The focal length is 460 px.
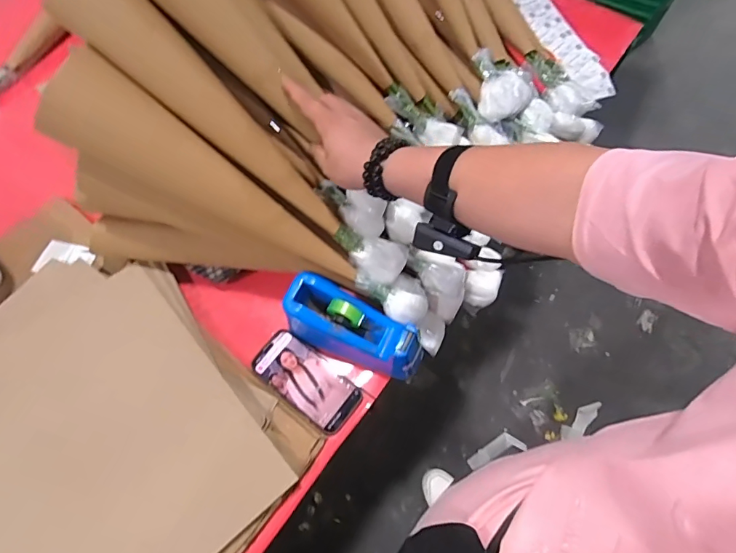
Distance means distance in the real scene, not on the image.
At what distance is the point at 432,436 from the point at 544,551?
1165mm

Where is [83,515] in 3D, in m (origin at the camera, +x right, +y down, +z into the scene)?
(-0.363, 0.305, 0.581)

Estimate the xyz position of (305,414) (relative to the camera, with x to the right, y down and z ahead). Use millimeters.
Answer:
(-89, 198, 653)

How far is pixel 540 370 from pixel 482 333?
21.3 centimetres

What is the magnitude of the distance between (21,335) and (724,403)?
795 millimetres

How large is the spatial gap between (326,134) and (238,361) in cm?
36.4

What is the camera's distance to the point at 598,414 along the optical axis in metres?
1.406

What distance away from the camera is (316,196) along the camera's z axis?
61.0 cm

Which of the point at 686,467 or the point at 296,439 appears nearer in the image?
the point at 686,467

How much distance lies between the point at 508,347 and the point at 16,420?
130.9 cm

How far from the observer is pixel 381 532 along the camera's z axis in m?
1.303

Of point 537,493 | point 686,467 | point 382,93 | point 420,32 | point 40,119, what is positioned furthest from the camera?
point 420,32

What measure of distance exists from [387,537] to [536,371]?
0.681 m

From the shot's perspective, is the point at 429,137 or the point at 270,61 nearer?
the point at 270,61

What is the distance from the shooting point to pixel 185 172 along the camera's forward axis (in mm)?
542

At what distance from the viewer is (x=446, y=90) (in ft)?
2.483

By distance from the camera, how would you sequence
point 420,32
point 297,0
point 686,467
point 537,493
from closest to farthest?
point 686,467 → point 537,493 → point 297,0 → point 420,32

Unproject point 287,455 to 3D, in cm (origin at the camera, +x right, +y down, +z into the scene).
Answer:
(-10.8, 24.1, 61.3)

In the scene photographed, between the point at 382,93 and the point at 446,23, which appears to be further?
the point at 446,23

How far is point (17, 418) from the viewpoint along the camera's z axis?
0.618 meters

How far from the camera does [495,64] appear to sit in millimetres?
776

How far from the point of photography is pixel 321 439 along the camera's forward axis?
634 mm

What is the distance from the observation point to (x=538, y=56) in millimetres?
875
